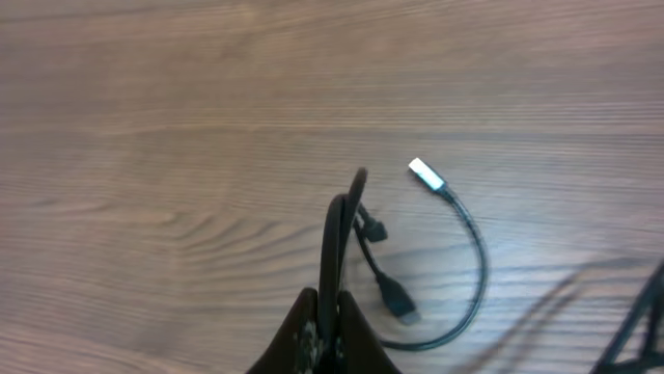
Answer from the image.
Not the pixel distance, the real one: how far is the spot at pixel 463,223 from the spot at pixel 181,22 (metres)? Number only.
Answer:
0.396
Hey, which is nearer the camera, the spot at pixel 463,223 or the spot at pixel 150,143?
Answer:
spot at pixel 463,223
Is it the case that the spot at pixel 52,295 lies farther from the camera than the spot at pixel 181,22? Return a boolean.
Answer:
False
What depth would a depth sensor at the camera report for the spot at pixel 230,148 (metres)? Number only.
Answer:
0.329
How far from the spot at pixel 264,205 is the spot at pixel 52,295 (metres)? Number only.
Answer:
0.224
How far is the spot at pixel 264,205 from where the picture was taken (metres)? Number only.
Answer:
0.301
If I'm looking through this camera, how far away is the spot at pixel 183,231 (metres)? Number only.
Answer:
0.310
